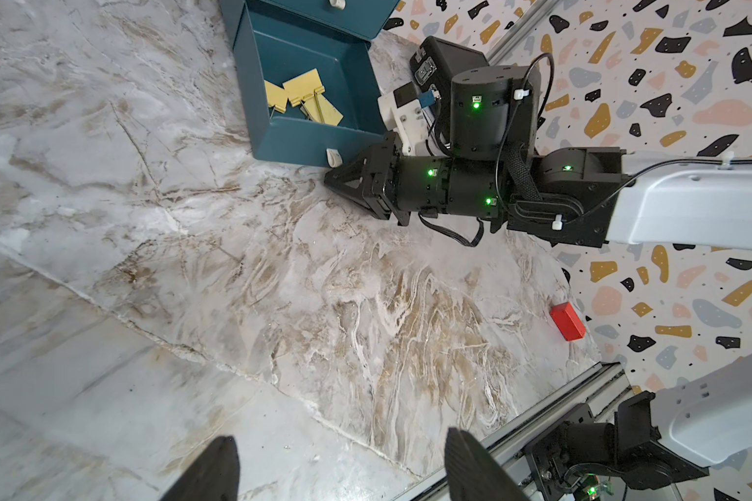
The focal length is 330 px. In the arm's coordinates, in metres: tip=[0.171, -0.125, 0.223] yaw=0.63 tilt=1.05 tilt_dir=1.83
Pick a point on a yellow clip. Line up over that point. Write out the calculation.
Yellow clip: pixel (276, 93)
Going straight down, the gripper lands at: (197, 445)
Gap right in the image ≈ 0.018 m
Gap up in the image ≈ 0.362 m
Image right, in the arm's axes = (cos(yaw), sin(yaw)) = (cos(0.63), sin(0.63)) = (0.808, 0.589)
Image up, in the arm's axes = (-sin(yaw), cos(yaw)) = (-0.589, 0.808)
Move = gap right × image right + gap up × image up = 0.018 × (0.808, 0.589) + 0.362 × (-0.589, 0.808) = (-0.199, 0.303) m
New position = tip + move = (0.171, -0.125) + (-0.199, 0.303) = (-0.028, 0.178) m
Length of the move = √((-0.199)² + 0.303²) = 0.363 m
Already lined up (within 0.02 m)? 0.363 ≥ 0.02, so no
